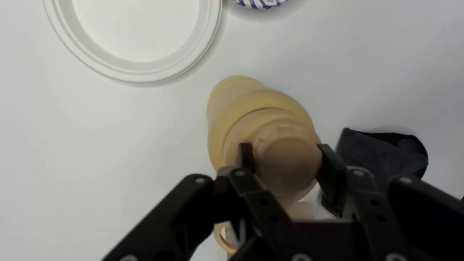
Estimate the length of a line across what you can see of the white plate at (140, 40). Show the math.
Actual size: about 19.4 cm
Opposite edges: (62, 41), (211, 41)
Apparent size = 211 - 62 = 149 px
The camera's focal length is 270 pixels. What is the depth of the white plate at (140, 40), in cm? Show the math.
Distance from the camera = focal length * actual size / apparent size = 270 * 19.4 / 149 = 35.2 cm
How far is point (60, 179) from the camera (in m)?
0.409
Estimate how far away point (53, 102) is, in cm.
38.0
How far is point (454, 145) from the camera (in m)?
0.446
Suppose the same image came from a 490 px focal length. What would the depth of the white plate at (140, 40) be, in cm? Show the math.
Distance from the camera = focal length * actual size / apparent size = 490 * 19.4 / 149 = 63.8 cm
